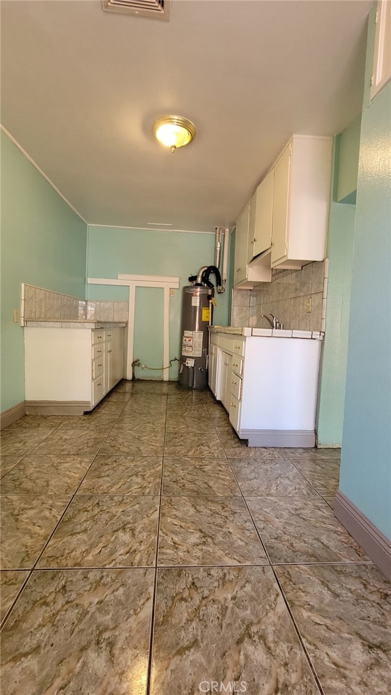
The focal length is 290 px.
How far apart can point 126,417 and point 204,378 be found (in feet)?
5.18

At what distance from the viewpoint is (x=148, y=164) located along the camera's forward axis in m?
2.53

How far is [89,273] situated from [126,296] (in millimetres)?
611

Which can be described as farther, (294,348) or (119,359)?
(119,359)

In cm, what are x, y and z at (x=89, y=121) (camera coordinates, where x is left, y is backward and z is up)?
(73, -201, 156)

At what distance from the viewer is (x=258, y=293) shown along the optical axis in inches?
148

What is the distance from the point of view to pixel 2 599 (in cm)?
88

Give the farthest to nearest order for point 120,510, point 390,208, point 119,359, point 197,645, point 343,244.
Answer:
point 119,359, point 343,244, point 120,510, point 390,208, point 197,645

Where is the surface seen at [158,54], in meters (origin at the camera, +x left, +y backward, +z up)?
(0.19, -1.48, 1.49)

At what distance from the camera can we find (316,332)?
209 centimetres

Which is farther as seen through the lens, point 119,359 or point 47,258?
point 119,359

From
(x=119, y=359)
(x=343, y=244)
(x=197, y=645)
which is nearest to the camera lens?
(x=197, y=645)

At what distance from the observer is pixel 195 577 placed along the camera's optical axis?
98cm

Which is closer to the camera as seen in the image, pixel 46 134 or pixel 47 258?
pixel 46 134

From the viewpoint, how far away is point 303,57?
1460mm

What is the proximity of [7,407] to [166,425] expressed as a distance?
1262 millimetres

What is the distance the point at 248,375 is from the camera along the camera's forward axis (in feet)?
6.87

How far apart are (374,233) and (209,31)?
121 cm

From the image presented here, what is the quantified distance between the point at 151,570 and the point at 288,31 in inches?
91.4

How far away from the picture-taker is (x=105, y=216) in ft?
12.8

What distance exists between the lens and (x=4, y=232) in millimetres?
2166

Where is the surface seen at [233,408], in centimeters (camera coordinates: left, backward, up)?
(-30, -232, -48)

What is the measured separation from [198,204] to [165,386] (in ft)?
7.70
